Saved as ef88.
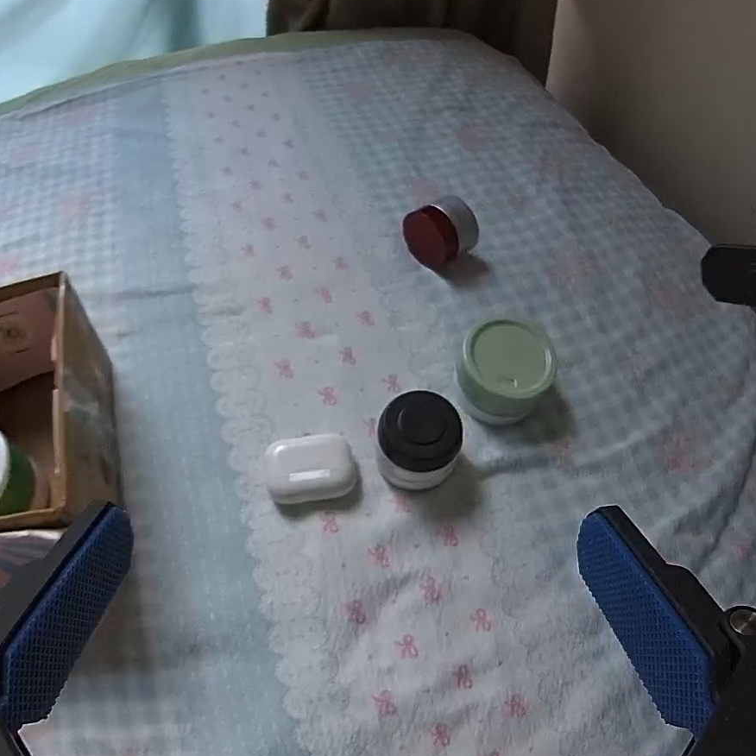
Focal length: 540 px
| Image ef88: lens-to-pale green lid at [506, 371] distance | 349 mm |
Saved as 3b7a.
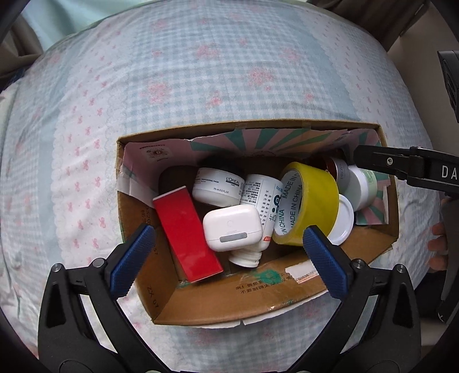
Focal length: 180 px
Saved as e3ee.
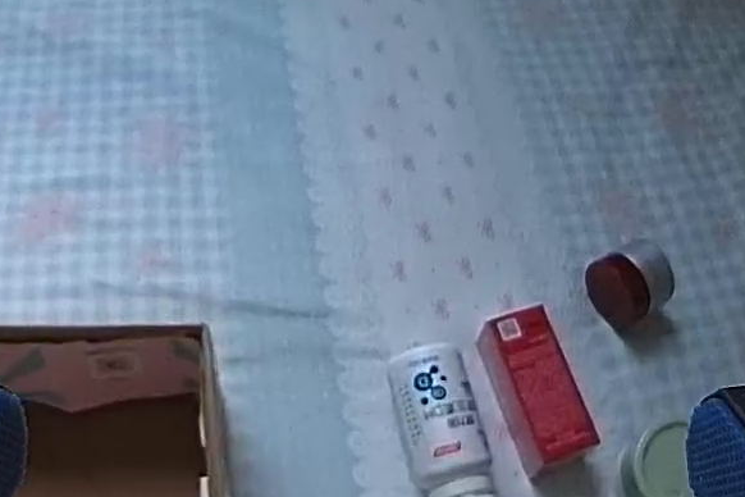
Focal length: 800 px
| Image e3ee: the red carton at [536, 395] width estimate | 51 mm |
